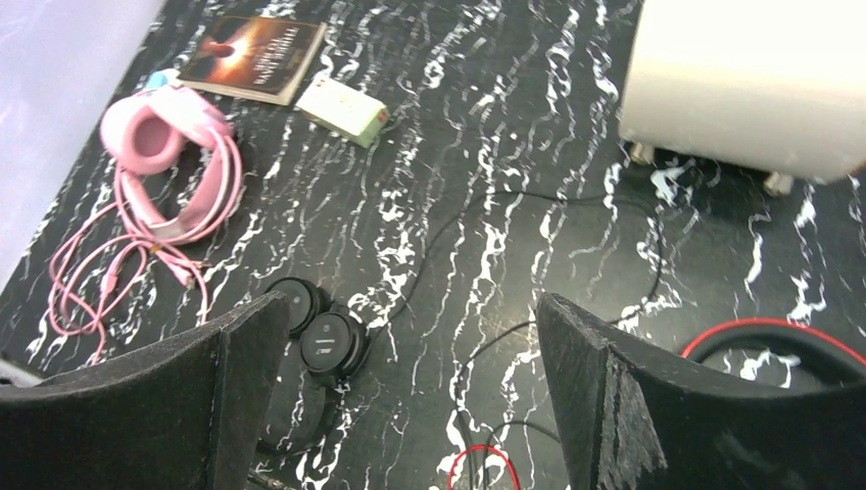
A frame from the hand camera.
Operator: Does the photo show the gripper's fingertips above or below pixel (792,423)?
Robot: Above
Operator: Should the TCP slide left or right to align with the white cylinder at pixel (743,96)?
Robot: Right
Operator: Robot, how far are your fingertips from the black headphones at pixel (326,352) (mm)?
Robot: About 338 millimeters
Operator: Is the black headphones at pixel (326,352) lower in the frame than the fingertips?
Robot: Yes
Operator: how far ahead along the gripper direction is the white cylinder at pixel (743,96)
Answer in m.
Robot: About 0.185 meters
